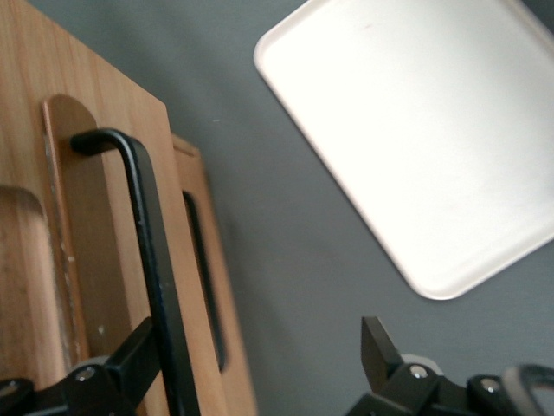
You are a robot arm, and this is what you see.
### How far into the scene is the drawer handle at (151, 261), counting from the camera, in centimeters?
13.4 cm

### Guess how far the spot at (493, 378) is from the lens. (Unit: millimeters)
91 mm

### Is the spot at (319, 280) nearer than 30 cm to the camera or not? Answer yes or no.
no

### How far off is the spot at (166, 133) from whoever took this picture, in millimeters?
262 mm

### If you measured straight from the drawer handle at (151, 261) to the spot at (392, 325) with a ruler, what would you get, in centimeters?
32.0 cm

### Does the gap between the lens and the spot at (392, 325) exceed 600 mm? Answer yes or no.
no

